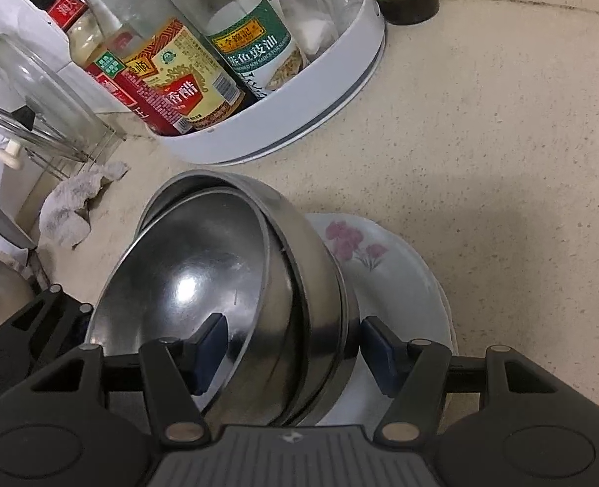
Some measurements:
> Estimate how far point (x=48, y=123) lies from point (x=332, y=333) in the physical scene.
roughly 576 mm
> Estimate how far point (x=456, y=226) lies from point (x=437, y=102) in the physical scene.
roughly 119 mm
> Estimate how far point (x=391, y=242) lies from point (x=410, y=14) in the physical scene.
roughly 284 mm
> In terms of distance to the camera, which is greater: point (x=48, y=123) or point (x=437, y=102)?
It's point (x=48, y=123).
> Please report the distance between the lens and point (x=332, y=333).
That's 113 mm.
